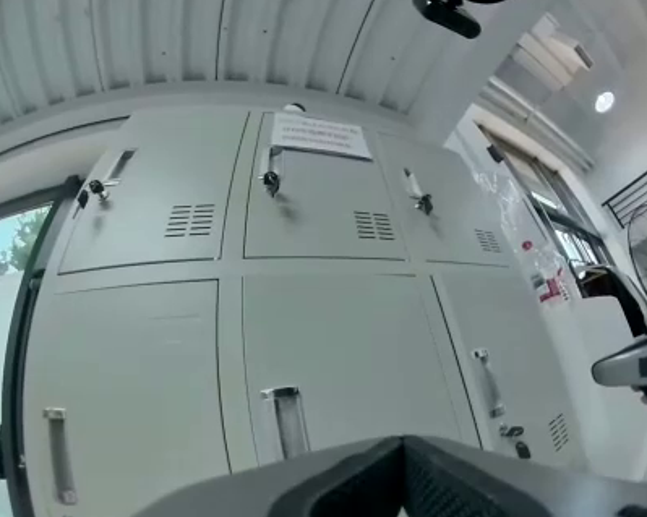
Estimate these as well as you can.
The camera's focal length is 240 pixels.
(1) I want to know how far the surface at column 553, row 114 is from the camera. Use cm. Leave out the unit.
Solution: 314.7
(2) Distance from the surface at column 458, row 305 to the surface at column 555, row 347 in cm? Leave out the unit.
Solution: 28.0
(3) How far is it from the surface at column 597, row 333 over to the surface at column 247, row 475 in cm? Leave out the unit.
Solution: 66.9
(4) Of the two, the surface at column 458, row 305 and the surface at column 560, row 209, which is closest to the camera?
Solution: surface at column 458, row 305
